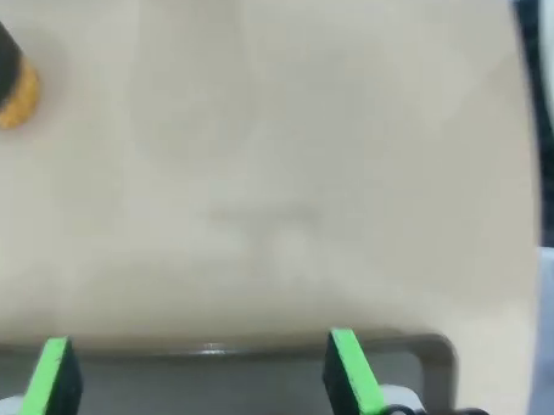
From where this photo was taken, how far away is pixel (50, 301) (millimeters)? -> 295 millimeters.
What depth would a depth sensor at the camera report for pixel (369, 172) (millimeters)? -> 332 millimeters.
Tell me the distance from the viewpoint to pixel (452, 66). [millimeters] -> 348 millimeters.
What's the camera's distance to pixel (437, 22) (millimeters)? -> 348 millimeters.
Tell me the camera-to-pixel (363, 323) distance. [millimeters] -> 325 millimeters.
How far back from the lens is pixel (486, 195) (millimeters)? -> 346 millimeters.
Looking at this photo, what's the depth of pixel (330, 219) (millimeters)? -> 326 millimeters.
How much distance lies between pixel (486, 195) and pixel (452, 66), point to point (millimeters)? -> 114 millimeters.
